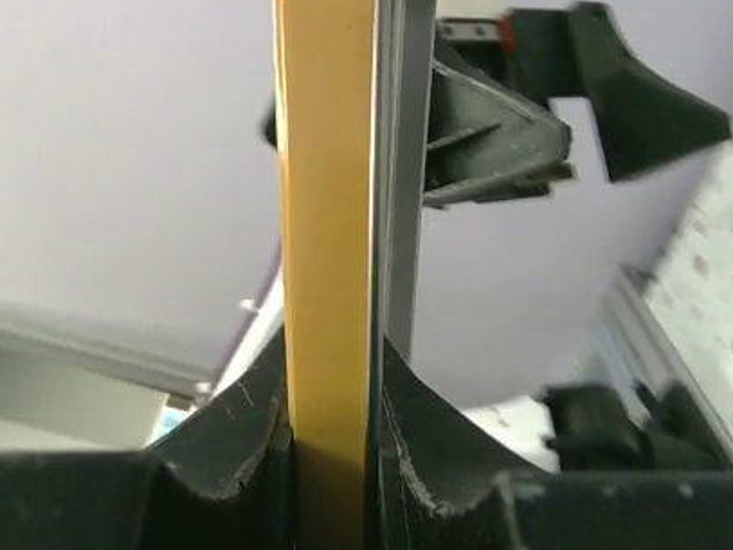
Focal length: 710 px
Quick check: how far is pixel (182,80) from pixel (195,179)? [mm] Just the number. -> 114
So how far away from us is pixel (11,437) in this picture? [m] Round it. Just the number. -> 2.84
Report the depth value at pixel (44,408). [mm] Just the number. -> 2991
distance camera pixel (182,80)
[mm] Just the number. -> 742
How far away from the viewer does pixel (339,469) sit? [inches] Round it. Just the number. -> 3
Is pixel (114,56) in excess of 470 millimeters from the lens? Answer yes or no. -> yes
